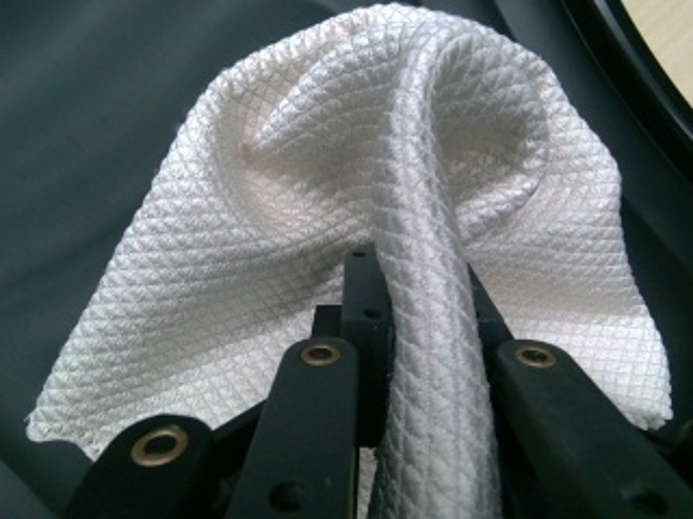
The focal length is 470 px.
**Question:** From the camera's point of view, which is nearer: point column 293, row 284 or the white waffle-weave cloth near column 380, row 204?
**Answer:** the white waffle-weave cloth near column 380, row 204

**Question:** How far apart are the white waffle-weave cloth near column 380, row 204 and point column 351, row 331 in real space, point to point? Give it in cm.
**Answer:** about 2.8 cm

**Question:** how far apart point column 159, row 305 and point column 596, row 202
Give it in cm.
**Answer:** about 14.3 cm

**Question:** which one is more distant point column 596, row 202 or point column 5, row 20
**Answer:** point column 5, row 20

